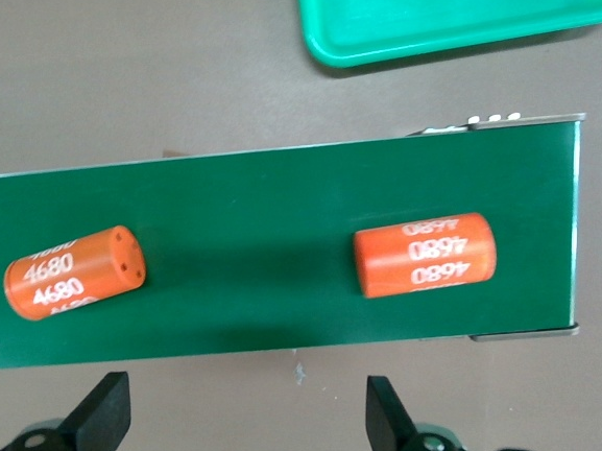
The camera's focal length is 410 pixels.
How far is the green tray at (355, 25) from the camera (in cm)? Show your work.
True size ~ 21.3 cm
Edge pixels: (303, 26), (578, 26)
Apparent size = 578 - 303 = 275 px
Distance = focal length * true size / apparent size = 410 * 21.3 / 275 = 31.8 cm
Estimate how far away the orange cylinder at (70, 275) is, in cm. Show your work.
True size ~ 9.2 cm
Edge pixels: (7, 296), (141, 252)
Apparent size = sqrt((141 - 7)**2 + (296 - 252)**2) = 141 px
Distance = focal length * true size / apparent size = 410 * 9.2 / 141 = 26.8 cm
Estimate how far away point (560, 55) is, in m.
0.332
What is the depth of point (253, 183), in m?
0.287
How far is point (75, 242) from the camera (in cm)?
27.4
